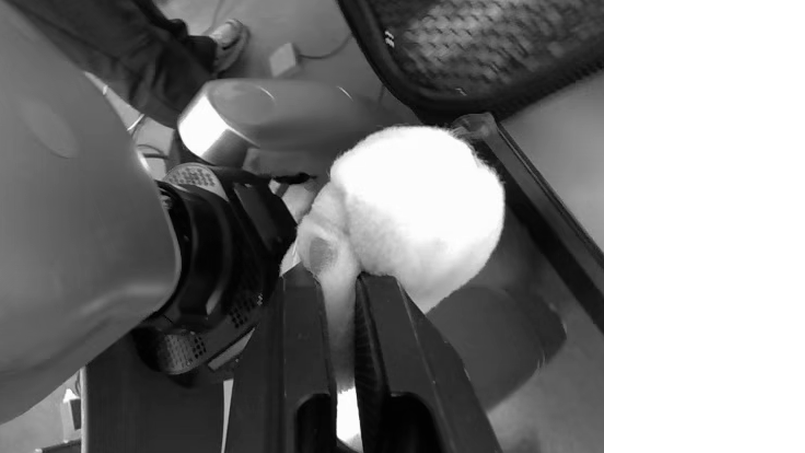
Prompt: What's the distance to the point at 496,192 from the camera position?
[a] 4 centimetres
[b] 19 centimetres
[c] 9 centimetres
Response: [c]

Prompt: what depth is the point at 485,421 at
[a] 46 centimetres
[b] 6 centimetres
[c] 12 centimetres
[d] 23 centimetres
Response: [b]

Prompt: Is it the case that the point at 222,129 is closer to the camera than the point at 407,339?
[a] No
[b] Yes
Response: [a]

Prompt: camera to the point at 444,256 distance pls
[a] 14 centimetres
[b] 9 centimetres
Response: [b]

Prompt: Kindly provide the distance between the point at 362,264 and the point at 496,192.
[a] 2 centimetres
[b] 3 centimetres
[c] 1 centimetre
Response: [b]

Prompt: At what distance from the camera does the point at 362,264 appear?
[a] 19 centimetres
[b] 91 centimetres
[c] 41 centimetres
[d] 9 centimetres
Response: [d]

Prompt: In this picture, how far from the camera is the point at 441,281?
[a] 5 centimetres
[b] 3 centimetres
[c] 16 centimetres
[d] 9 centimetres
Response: [d]

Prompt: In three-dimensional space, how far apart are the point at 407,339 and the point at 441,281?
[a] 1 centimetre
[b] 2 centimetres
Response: [b]

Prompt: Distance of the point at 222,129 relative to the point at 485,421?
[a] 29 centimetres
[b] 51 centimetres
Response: [a]

